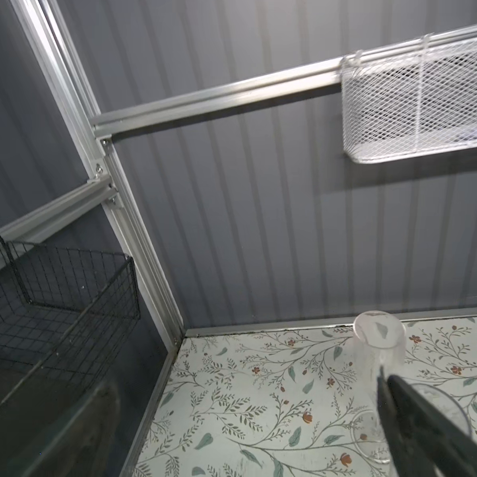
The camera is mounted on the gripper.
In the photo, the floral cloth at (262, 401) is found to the right of the gripper.
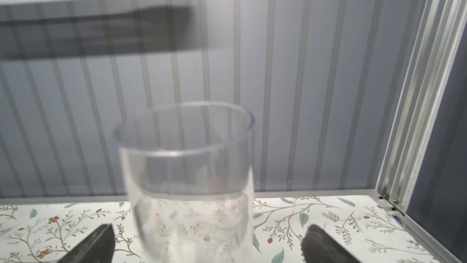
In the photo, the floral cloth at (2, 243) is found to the left of the gripper.
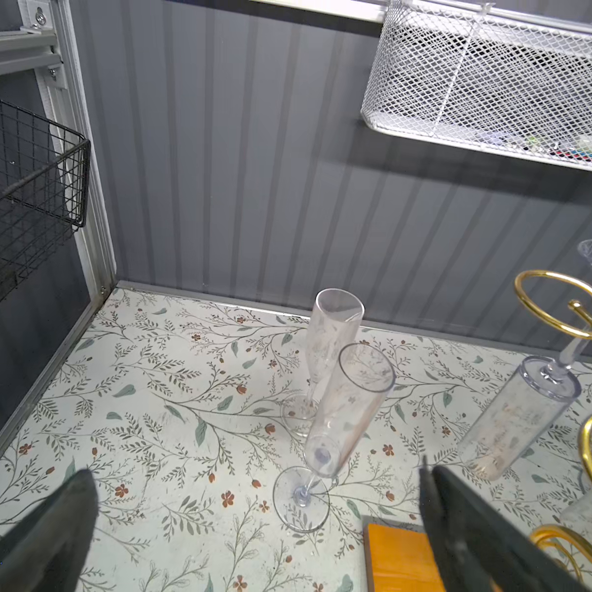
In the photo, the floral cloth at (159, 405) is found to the left of the gripper.
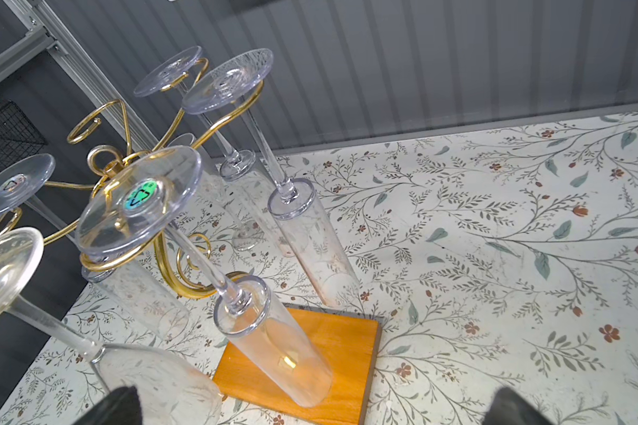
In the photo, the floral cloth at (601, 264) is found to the right of the gripper.
